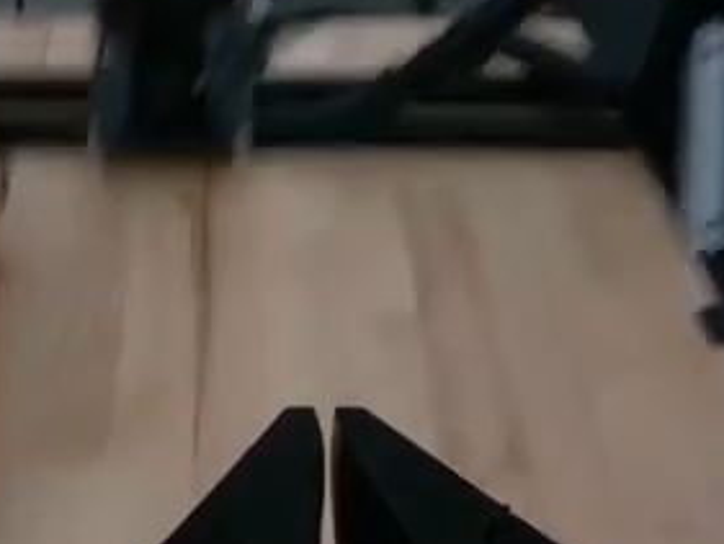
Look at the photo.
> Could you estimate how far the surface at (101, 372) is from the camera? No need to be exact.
Around 470 mm.
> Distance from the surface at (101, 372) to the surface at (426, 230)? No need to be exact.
Around 245 mm.
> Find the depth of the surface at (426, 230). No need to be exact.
Around 591 mm.
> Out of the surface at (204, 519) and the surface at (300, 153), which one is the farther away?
The surface at (300, 153).
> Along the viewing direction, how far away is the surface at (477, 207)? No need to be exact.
Around 615 mm.
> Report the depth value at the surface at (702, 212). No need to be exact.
Around 601 mm.
